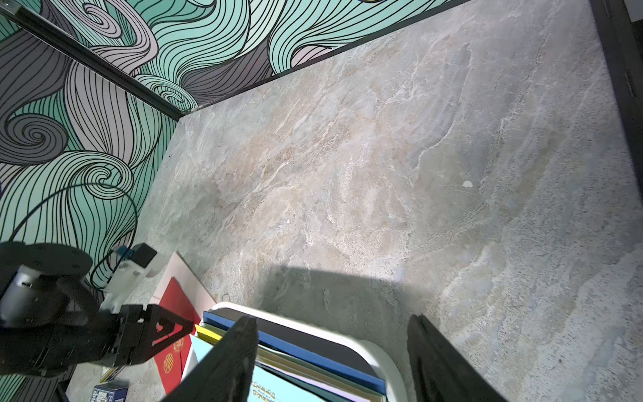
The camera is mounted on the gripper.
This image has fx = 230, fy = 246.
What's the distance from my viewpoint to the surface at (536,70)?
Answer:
22.5 centimeters
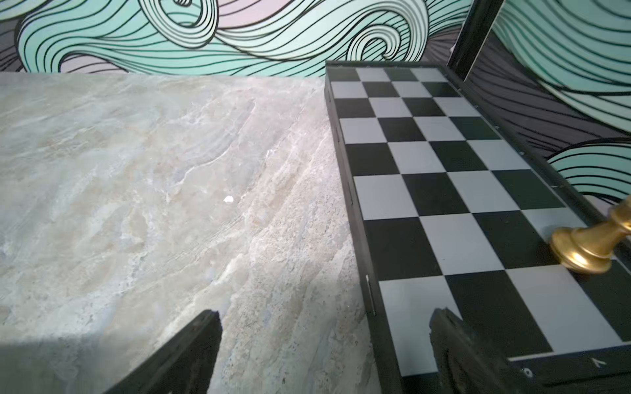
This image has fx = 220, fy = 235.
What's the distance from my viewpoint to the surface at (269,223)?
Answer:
19.0 centimeters
